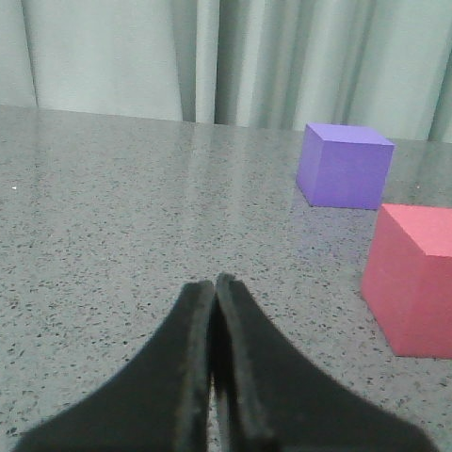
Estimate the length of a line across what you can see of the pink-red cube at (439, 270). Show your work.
Actual size ~ 8.1 cm
Opposite edges: (435, 357), (442, 208)
Size in pixels = sqrt((442 - 435)**2 + (357 - 208)**2) = 149 px
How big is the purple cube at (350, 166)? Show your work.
Actual size ~ 8.0 cm
Opposite edges: (299, 163), (388, 169)
Size in pixels = sqrt((388 - 299)**2 + (169 - 163)**2) = 89 px
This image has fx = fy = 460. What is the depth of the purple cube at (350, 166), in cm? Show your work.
Distance from the camera = focal length * actual size / size in pixels = 460 * 8.0 / 89 = 41.3 cm
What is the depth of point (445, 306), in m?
0.223
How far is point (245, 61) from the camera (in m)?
0.625
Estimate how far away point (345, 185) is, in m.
0.396
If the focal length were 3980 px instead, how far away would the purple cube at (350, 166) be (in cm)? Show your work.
Distance from the camera = focal length * actual size / size in pixels = 3980 * 8.0 / 89 = 357.8 cm
